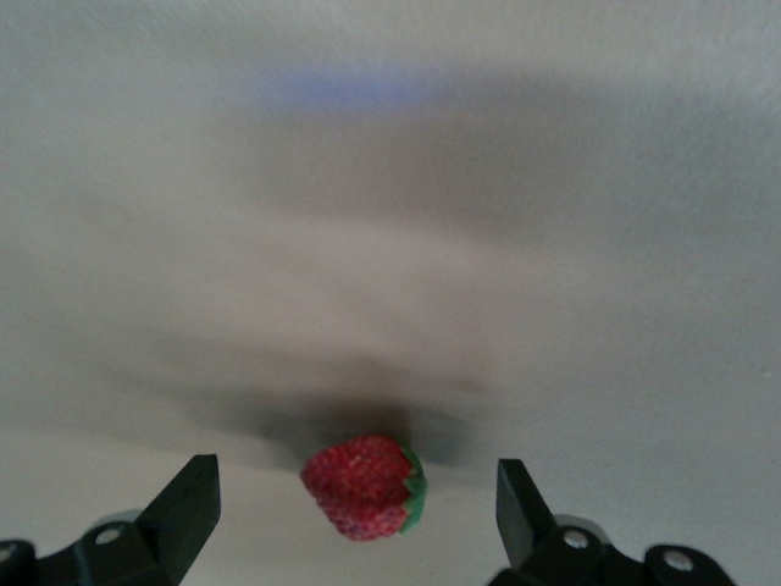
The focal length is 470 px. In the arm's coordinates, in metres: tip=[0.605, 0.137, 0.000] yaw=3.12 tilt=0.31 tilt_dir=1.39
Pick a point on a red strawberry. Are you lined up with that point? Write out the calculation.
Red strawberry: at (367, 482)
Spot straight below the gripper: (362, 466)
Error right in the picture ≈ 0.004 m
Error up in the picture ≈ 0.012 m (measured in the arm's xy plane; from this camera angle, the point appears below the landing spot)
Picture right, in the arm's axes = (cos(yaw), sin(yaw)) = (cos(3.12), sin(3.12)) = (-1.000, 0.022)
Picture up, in the arm's axes = (-sin(yaw), cos(yaw)) = (-0.022, -1.000)
Move = error right × picture right + error up × picture up = 0.004 × (-1.000, 0.022) + 0.012 × (-0.022, -1.000) = (-0.004, -0.012) m
Target = tip + move = (0.605, 0.137) + (-0.004, -0.012) = (0.601, 0.125) m
Length of the move = √((-0.004)² + (-0.012)²) = 0.013 m
Lined up (within 0.02 m)? 0.013 < 0.02, so yes
